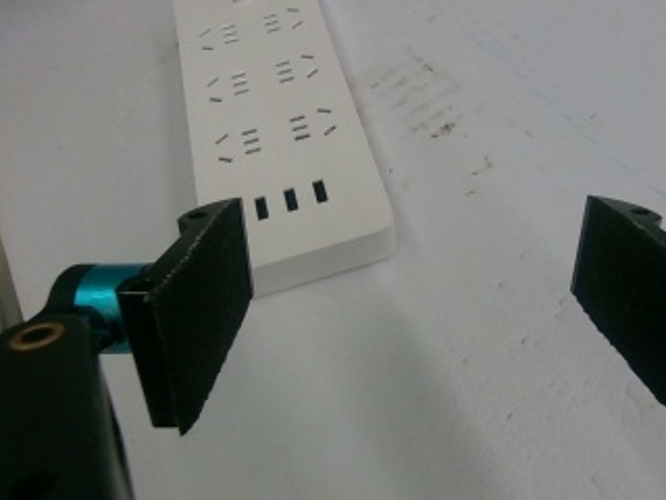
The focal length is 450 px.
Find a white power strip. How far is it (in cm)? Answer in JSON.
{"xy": [284, 157], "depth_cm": 21.9}
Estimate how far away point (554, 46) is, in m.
0.280
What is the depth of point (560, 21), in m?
0.290
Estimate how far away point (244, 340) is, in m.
0.210
